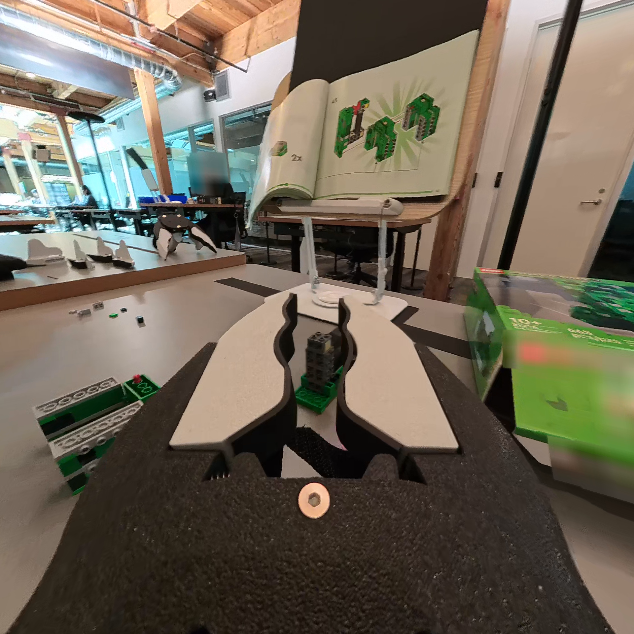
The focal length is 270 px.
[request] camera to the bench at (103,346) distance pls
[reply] 12.9 in.
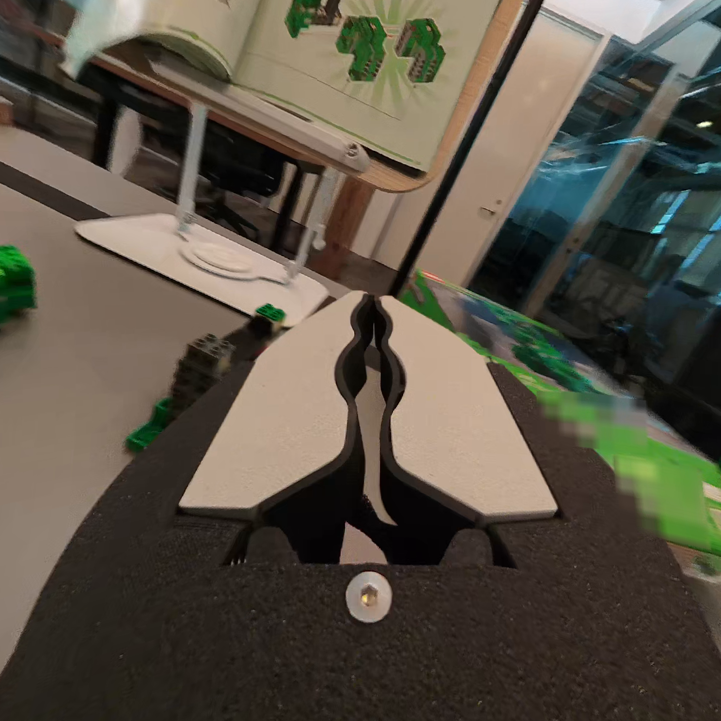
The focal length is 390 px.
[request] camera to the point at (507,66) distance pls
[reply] 45.6 in.
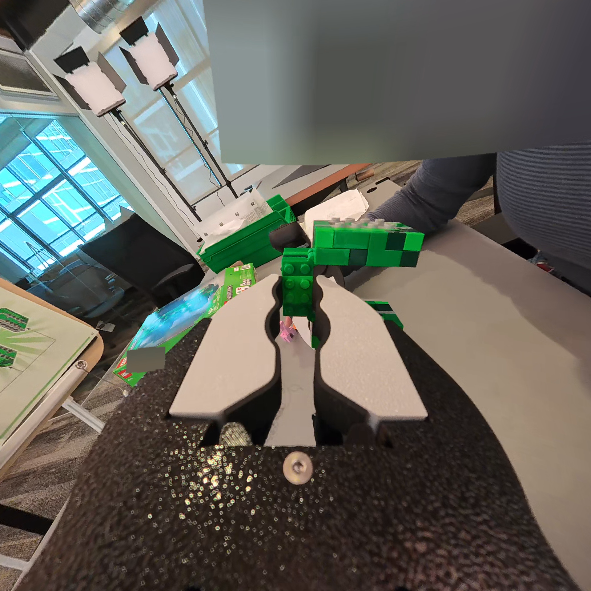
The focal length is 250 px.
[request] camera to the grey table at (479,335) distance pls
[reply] 11.1 in.
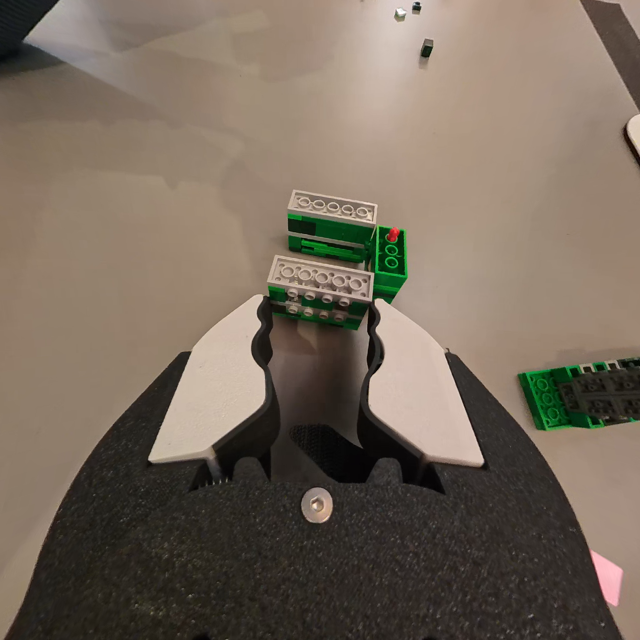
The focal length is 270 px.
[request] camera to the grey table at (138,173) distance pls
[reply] 7.2 in.
